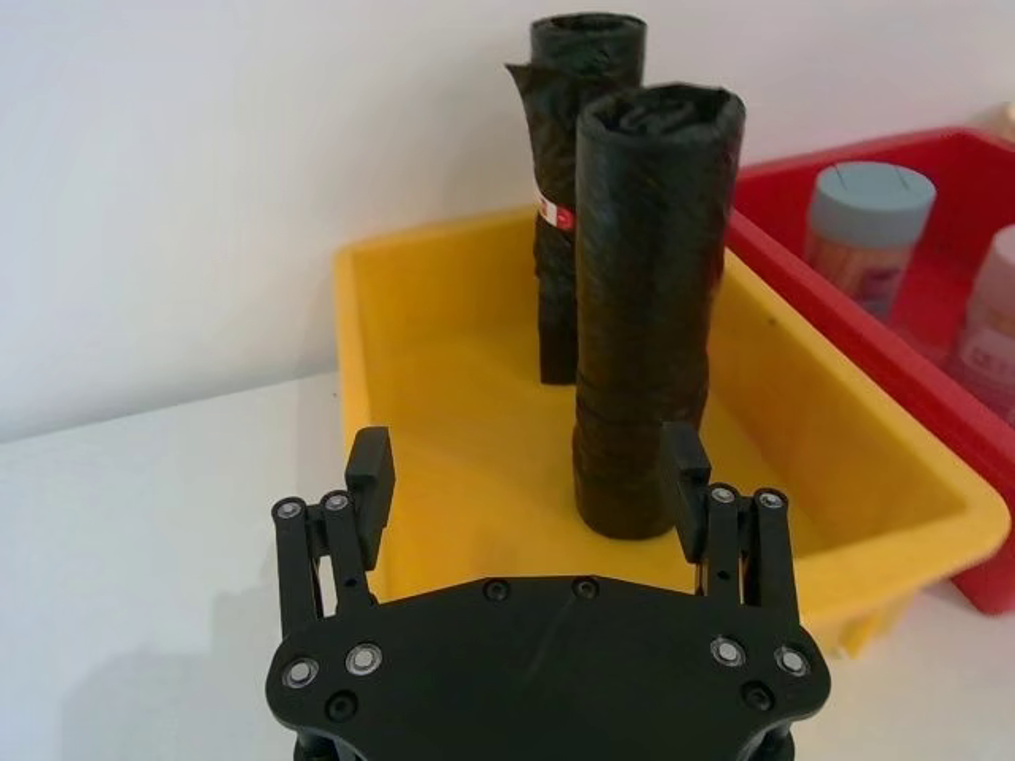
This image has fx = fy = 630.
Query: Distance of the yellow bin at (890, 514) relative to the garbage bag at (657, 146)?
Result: ~14.7 cm
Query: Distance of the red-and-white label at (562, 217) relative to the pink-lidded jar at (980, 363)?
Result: ~19.0 cm
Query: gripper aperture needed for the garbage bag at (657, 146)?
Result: ~4.0 cm
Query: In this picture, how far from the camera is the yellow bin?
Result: ~20.5 cm
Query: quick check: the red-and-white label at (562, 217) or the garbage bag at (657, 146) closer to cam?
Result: The garbage bag
